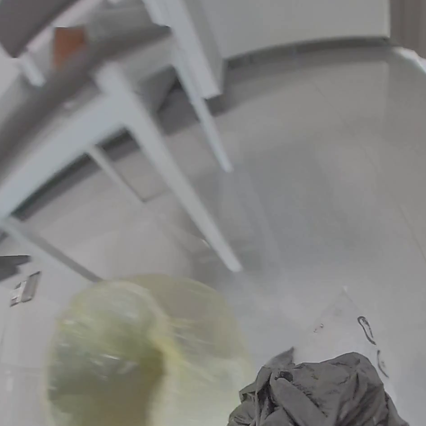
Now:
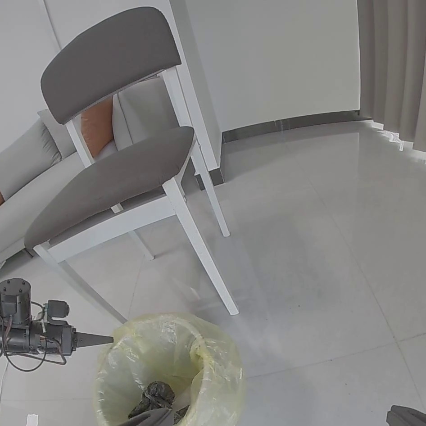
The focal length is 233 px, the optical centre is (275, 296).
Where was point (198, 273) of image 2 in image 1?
[192, 217]
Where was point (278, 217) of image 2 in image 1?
[293, 146]
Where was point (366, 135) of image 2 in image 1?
[396, 64]
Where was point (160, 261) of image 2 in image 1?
[151, 206]
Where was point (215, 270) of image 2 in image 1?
[202, 210]
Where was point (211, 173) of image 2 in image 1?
[209, 100]
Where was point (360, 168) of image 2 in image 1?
[393, 95]
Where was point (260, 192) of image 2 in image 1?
[270, 119]
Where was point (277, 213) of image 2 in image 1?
[292, 141]
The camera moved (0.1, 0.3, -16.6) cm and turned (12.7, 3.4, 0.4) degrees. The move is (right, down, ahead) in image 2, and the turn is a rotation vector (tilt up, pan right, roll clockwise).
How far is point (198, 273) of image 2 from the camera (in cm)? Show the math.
Same point in image 1: (192, 217)
Lens distortion: too large to triangulate
Estimated depth: about 80.0 cm
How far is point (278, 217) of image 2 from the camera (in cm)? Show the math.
Same point in image 1: (293, 146)
Lens distortion: too large to triangulate
Estimated depth: about 91.2 cm
